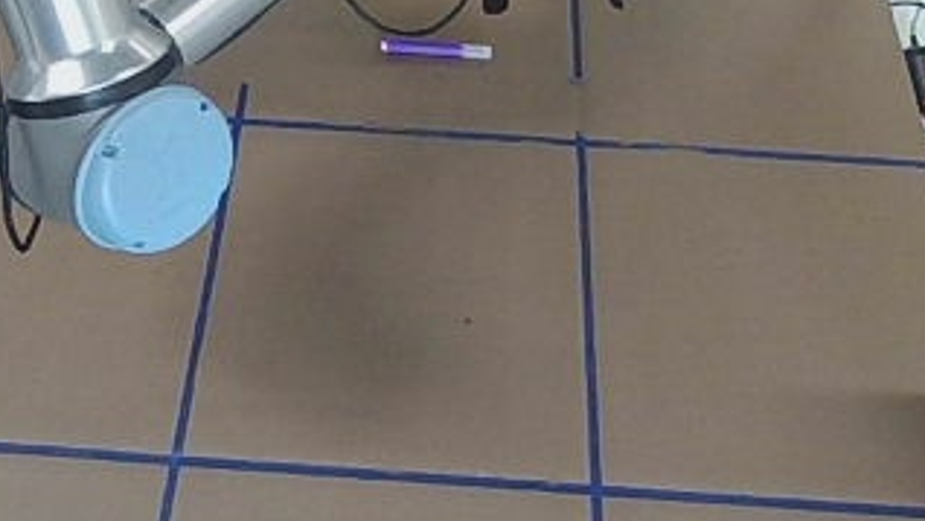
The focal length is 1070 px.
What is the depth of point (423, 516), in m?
0.995
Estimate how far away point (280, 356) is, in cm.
108.5
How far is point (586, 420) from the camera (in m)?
1.046
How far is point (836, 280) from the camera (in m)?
1.137
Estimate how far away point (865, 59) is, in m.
1.307
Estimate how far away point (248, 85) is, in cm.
128.8
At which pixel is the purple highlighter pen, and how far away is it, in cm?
(458, 50), 131.1 cm
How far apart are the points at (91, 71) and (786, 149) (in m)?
0.847
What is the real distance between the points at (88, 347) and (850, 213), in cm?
83.0
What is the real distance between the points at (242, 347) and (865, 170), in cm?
72.5
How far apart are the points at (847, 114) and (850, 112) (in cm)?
0.6
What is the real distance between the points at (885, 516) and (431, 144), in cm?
58.9
